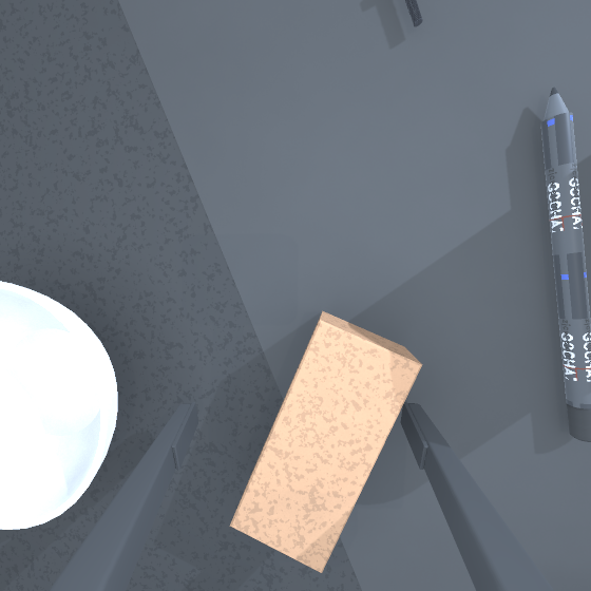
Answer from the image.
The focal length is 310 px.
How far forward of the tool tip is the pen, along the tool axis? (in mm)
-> 12 mm
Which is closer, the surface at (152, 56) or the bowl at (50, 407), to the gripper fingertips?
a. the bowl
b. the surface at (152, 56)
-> a
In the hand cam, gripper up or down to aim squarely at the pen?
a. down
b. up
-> b
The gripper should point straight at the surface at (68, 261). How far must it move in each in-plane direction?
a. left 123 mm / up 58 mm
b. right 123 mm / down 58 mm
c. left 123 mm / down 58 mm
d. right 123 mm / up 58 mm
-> a
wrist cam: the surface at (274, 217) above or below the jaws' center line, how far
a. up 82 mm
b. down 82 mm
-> a
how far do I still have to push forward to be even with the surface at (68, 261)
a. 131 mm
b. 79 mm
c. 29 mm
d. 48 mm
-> d
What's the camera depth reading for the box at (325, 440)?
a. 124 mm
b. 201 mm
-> a
